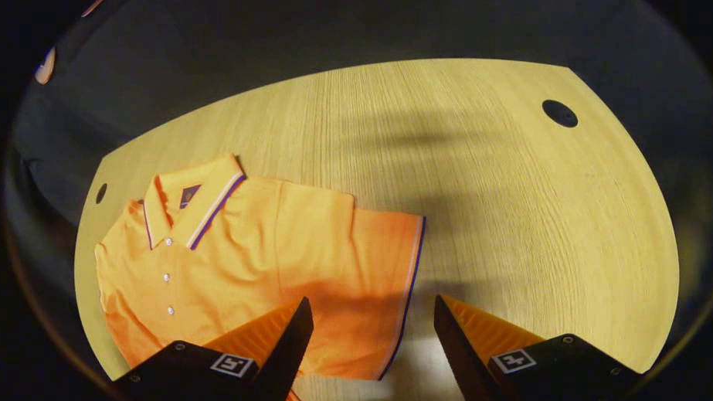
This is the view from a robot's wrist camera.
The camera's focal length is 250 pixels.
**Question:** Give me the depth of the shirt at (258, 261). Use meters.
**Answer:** Roughly 0.192 meters from the viewpoint.

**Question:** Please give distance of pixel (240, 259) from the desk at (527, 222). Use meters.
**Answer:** About 0.245 meters, straight-line.

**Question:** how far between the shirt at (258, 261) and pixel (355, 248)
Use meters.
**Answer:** My estimate is 0.084 meters.

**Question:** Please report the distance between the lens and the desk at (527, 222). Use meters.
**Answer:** I'd say 0.164 meters.

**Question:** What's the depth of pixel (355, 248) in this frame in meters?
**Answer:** Roughly 0.187 meters.

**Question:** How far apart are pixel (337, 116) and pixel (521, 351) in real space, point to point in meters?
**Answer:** Estimated: 0.281 meters.

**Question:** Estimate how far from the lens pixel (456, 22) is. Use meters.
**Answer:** Close to 0.222 meters.

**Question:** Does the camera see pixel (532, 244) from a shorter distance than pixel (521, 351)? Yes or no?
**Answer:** no

